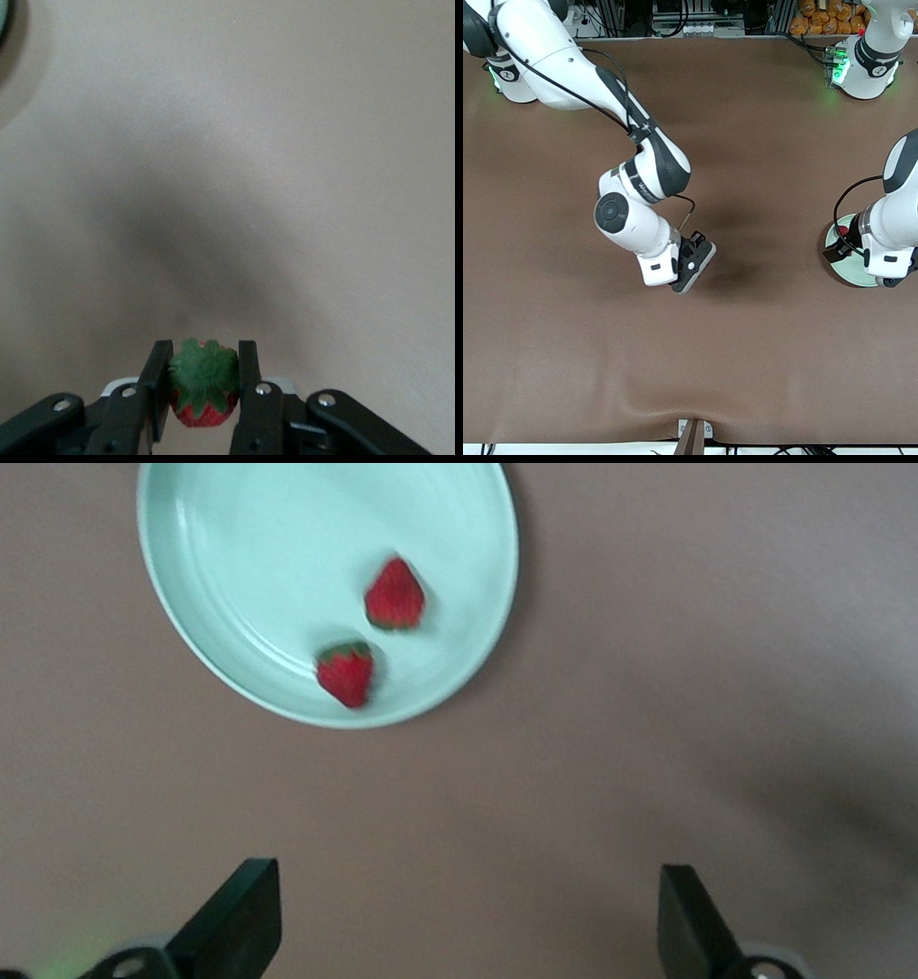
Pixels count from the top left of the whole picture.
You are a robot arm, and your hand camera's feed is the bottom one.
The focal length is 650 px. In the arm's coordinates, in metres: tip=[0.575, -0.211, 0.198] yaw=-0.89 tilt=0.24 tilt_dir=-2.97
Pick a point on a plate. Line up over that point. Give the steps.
Plate: pixel (255, 467)
Going straight down, the gripper lands at: (534, 660)
Offset right in the image ~ -0.147 m
Offset up in the image ~ 0.106 m
Image right, in the arm's axes = (cos(yaw), sin(yaw)) = (cos(-0.89), sin(-0.89)) = (0.629, -0.777)
Image up, in the arm's axes = (-sin(yaw), cos(yaw)) = (0.777, 0.629)
Move = offset right * image right + offset up * image up = -0.147 * (0.629, -0.777) + 0.106 * (0.777, 0.629) = (-0.010, 0.181) m
New position = tip + move = (0.575, -0.211) + (-0.010, 0.181) = (0.565, -0.030) m
Length of the move = sqrt((-0.010)**2 + 0.181**2) = 0.181 m
Lined up already (within 0.02 m)? 0.181 >= 0.02, so no
